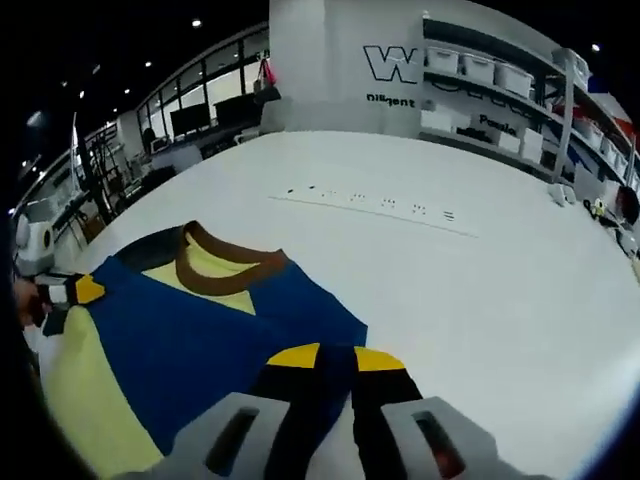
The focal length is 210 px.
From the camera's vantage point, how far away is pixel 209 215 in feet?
0.888

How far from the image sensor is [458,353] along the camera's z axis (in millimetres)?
115

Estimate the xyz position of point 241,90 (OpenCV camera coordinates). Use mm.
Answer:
(-1520, -2671, 2541)

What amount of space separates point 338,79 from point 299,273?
8.372ft

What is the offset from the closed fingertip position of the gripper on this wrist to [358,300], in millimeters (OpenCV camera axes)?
(9, -17, 30)

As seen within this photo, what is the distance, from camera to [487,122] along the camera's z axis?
60.38 inches

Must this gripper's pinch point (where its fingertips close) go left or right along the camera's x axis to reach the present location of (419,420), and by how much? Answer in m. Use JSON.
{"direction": "right", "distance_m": 0.017}

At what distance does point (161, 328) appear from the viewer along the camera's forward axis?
12.3 cm

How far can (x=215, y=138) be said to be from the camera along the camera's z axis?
165.1 cm

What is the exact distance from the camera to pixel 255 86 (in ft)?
5.801

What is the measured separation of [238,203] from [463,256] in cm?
30.7

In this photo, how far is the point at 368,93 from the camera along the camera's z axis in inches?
72.90

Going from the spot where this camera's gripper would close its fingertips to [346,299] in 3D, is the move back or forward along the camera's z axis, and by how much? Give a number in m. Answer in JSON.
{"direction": "forward", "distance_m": 0.031}

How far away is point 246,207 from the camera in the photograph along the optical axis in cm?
28.0

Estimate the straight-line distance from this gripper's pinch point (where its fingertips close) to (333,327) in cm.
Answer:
1.4

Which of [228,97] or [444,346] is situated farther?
[228,97]

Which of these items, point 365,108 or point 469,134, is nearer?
point 365,108

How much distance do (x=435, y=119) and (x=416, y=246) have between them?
1761 millimetres

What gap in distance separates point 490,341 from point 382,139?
685mm

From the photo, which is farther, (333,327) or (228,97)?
(228,97)

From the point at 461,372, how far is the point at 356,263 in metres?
0.127

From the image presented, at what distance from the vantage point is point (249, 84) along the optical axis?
2.457 m

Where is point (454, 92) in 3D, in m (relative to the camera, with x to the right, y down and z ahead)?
(1.301, -1.677, 1.491)

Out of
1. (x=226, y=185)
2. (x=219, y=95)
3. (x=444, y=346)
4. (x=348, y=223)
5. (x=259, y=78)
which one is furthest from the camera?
(x=219, y=95)

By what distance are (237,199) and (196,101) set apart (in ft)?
15.119

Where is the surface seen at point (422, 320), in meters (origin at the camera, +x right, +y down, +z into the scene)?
(0.067, 0.052, 0.140)

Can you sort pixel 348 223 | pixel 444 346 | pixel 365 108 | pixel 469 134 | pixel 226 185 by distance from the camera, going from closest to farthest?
pixel 444 346
pixel 348 223
pixel 226 185
pixel 365 108
pixel 469 134
